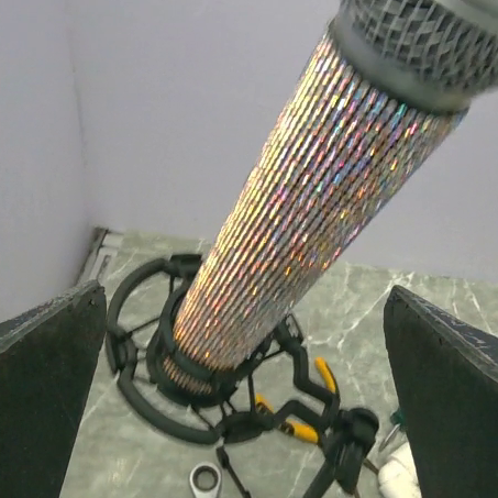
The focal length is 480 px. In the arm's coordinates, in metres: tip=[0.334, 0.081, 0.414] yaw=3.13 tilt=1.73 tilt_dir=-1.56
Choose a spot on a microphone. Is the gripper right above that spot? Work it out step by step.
Microphone: at (438, 35)
Spot straight below the gripper: (221, 422)
Error right in the image ≈ 0.025 m
Error up in the image ≈ -0.014 m (measured parallel to the ground, though from here the point appears above the landing spot)
Image right, in the arm's axes = (cos(yaw), sin(yaw)) = (cos(3.13), sin(3.13)) = (-1.000, 0.012)
Image up, in the arm's axes = (-sin(yaw), cos(yaw)) = (-0.012, -1.000)
Move = error right × image right + error up × image up = 0.025 × (-1.000, 0.012) + (-0.014) × (-0.012, -1.000) = (-0.025, 0.014) m
New position = tip + move = (0.334, 0.081) + (-0.025, 0.014) = (0.309, 0.095) m
Length of the move = √((-0.025)² + 0.014²) = 0.029 m
Lined up (within 0.02 m)? 0.029 ≥ 0.02, so no
